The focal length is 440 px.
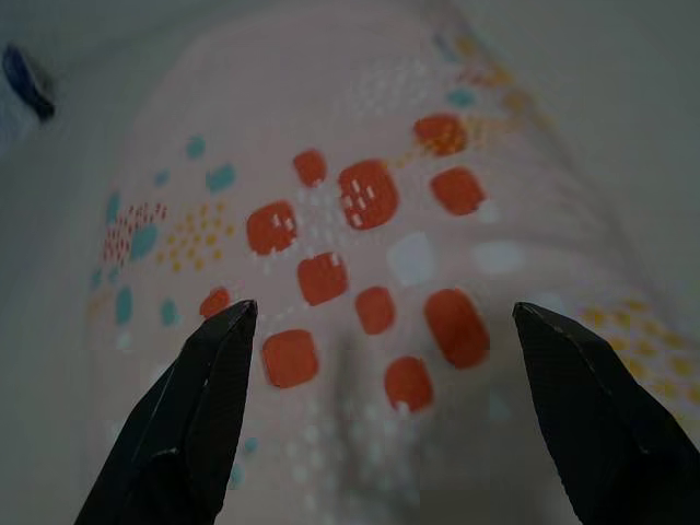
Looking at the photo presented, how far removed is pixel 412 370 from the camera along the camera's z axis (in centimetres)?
18.9

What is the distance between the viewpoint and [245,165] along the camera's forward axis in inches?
10.68

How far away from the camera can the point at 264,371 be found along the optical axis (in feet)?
0.69

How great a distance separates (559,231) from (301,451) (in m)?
0.15

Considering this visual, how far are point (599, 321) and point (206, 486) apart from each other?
0.526 ft

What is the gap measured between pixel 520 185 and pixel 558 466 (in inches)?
6.36

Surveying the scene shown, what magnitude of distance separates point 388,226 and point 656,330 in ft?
0.40

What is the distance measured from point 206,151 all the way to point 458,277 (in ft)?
0.62

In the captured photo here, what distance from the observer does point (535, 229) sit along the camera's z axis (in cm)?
20.6

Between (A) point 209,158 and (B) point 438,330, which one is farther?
(A) point 209,158

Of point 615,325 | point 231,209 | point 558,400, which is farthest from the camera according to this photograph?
point 231,209

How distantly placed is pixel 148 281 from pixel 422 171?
16.7 centimetres

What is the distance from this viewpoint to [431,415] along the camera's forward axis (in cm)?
17.8

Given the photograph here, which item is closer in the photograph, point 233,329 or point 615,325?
point 233,329

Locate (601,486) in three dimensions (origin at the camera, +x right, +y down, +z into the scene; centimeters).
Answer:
(4.3, 3.9, 7.5)

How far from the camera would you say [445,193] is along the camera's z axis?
0.740 ft

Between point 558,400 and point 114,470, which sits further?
point 558,400

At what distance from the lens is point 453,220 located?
212mm

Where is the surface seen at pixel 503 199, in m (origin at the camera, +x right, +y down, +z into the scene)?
(0.075, -0.028, 0.216)

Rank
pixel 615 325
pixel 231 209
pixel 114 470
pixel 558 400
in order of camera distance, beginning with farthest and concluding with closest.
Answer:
pixel 231 209
pixel 615 325
pixel 558 400
pixel 114 470

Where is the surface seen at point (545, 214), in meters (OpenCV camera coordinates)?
(0.094, -0.021, 0.214)

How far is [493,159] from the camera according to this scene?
0.765 ft

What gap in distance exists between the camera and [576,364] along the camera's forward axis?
0.276 ft
